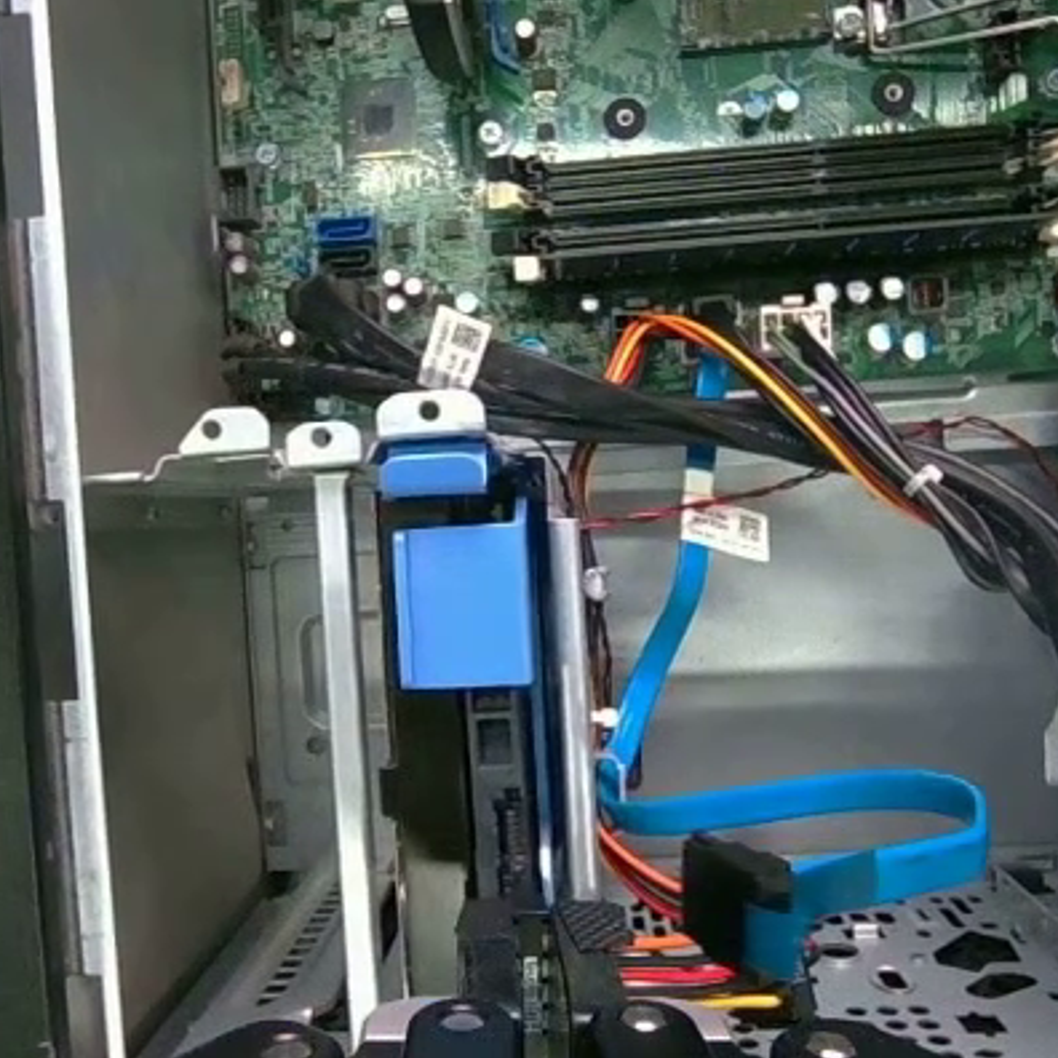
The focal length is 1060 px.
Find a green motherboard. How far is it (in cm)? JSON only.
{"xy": [687, 49], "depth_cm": 30.2}
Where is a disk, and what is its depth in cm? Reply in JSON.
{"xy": [468, 605], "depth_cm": 17.3}
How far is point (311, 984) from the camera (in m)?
0.237
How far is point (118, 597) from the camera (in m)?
0.231
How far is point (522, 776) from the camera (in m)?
0.178
